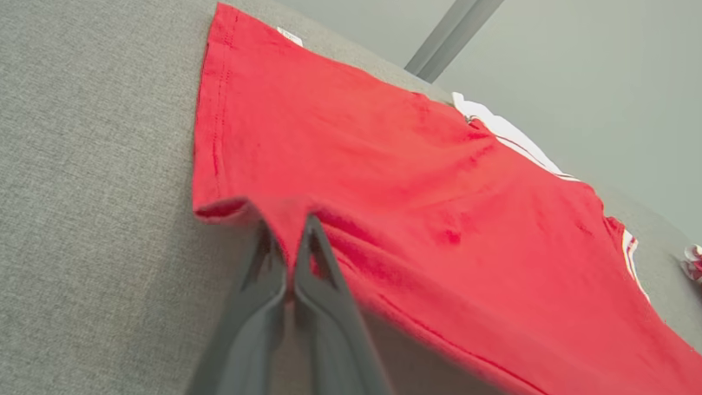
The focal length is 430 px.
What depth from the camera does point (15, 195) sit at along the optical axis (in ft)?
0.51

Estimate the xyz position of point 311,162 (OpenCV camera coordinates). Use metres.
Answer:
(-0.024, -0.021, 0.263)

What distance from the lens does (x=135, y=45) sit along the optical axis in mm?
246

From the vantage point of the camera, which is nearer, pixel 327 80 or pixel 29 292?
pixel 29 292

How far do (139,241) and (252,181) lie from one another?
0.07 metres

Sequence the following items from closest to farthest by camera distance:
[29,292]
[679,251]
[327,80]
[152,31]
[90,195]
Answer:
[29,292], [90,195], [152,31], [327,80], [679,251]

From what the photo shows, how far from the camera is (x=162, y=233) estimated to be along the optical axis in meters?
0.18

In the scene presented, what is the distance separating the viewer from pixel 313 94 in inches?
12.40

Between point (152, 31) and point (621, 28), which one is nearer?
point (152, 31)

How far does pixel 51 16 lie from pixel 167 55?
70 mm

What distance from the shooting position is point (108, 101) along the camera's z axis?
20.8 cm

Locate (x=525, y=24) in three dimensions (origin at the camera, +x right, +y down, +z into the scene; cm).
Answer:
(29.1, -29.2, 77.4)

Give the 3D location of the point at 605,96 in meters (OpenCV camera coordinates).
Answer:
(0.475, -0.190, 0.884)

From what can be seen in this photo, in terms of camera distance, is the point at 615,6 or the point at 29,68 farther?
the point at 615,6

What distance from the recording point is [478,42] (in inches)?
31.14

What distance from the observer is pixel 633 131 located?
0.94 metres

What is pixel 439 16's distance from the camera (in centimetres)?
76.8

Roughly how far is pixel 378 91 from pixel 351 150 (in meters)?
0.10

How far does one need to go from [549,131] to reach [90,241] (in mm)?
936

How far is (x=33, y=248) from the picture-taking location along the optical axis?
14.8 cm

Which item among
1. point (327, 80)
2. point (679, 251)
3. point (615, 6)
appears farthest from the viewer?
point (615, 6)

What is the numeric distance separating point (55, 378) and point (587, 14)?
884mm

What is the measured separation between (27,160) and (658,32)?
0.95 m
